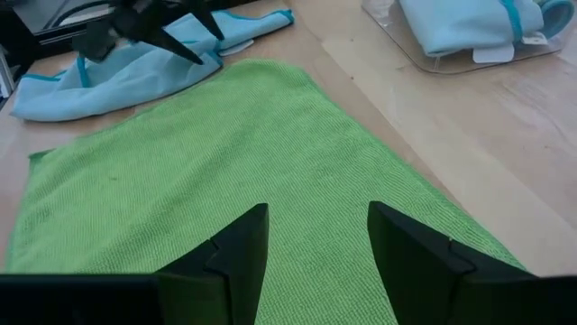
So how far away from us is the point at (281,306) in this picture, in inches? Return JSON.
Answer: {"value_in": 6.5}
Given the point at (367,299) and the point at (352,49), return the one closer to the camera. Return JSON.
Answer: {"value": "point at (367,299)"}
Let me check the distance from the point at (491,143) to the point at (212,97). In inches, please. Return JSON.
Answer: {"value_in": 10.6}
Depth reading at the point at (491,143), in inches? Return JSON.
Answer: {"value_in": 8.7}
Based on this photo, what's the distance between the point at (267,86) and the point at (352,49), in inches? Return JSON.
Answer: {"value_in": 4.6}
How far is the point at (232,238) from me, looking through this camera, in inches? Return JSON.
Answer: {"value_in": 2.9}
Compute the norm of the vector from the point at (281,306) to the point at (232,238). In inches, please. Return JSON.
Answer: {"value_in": 4.4}
